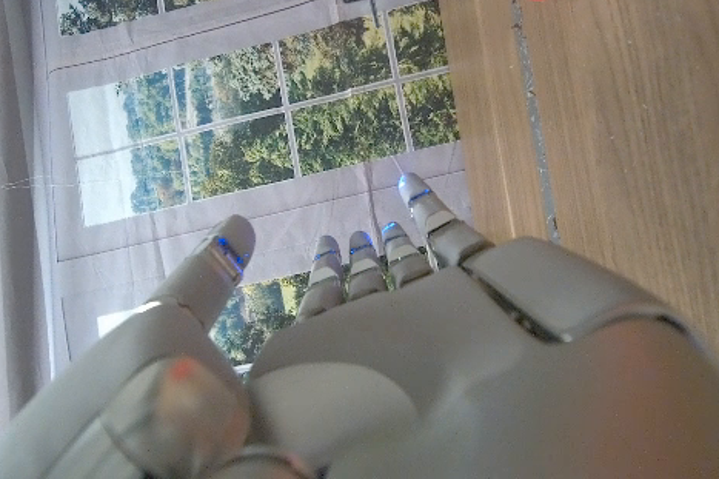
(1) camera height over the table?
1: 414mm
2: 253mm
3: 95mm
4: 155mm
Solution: 4
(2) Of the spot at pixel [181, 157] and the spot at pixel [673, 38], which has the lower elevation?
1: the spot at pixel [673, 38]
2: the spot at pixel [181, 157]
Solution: 1
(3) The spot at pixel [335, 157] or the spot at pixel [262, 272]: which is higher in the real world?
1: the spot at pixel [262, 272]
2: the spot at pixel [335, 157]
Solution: 1
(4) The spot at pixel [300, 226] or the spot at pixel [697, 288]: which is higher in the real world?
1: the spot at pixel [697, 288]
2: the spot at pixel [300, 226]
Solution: 2
